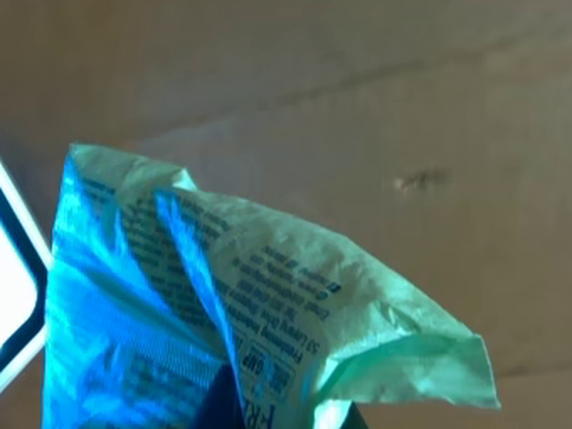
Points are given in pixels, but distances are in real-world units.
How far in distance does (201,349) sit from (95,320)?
0.088 feet

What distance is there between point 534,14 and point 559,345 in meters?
0.136

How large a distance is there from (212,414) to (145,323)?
0.034 m

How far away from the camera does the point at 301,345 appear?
0.254ft

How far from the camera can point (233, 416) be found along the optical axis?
0.245ft

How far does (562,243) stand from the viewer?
0.219 m

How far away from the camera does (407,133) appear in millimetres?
211

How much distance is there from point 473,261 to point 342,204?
2.32 inches

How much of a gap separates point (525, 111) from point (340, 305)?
158 mm

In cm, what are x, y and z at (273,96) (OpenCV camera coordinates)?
(-0.5, -4.6, 21.1)

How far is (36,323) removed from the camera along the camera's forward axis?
0.179 m

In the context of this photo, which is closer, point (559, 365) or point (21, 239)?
point (21, 239)

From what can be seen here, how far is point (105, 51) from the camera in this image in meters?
0.211

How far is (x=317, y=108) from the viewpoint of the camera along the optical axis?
211 millimetres

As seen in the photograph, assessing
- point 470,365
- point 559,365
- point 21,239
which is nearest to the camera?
point 470,365

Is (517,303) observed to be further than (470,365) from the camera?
Yes

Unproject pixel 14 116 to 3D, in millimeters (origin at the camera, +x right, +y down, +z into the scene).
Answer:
(-111, -40, 222)

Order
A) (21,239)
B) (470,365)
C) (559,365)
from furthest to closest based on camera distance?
1. (559,365)
2. (21,239)
3. (470,365)

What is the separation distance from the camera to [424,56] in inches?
7.95

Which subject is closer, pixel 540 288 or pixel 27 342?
pixel 27 342

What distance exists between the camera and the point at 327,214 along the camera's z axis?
223 mm

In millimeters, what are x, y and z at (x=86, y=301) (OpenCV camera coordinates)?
(-41, 18, 112)

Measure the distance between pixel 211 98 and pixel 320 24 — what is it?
51 millimetres
